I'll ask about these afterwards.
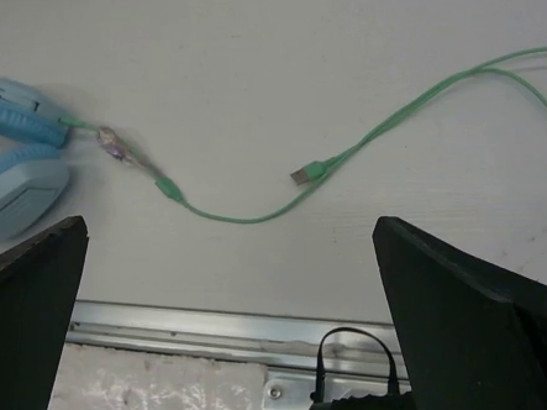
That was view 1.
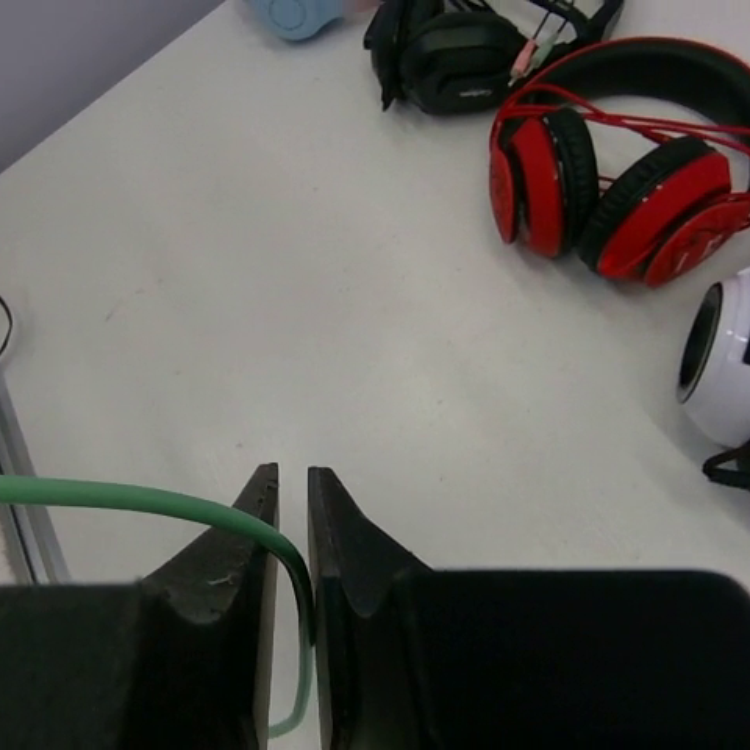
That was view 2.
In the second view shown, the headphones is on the right.
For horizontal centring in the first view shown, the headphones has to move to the right.
